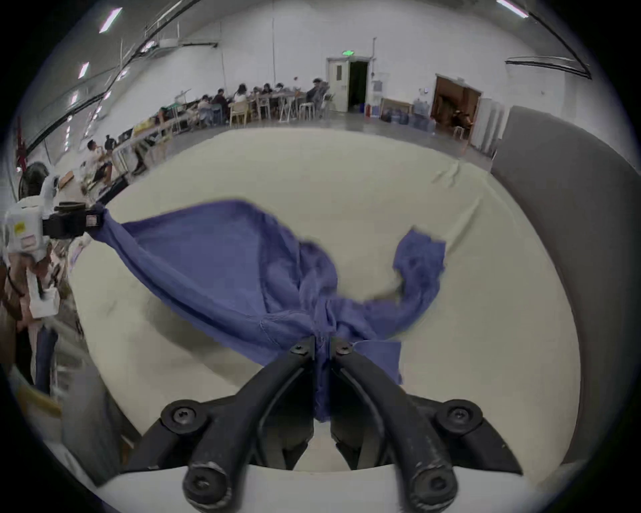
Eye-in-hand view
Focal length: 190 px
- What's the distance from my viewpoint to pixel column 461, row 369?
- 7.3 inches
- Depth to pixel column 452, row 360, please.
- 7.8 inches
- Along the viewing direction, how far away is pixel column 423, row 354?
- 8.2 inches
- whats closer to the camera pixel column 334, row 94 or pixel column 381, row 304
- Pixel column 381, row 304
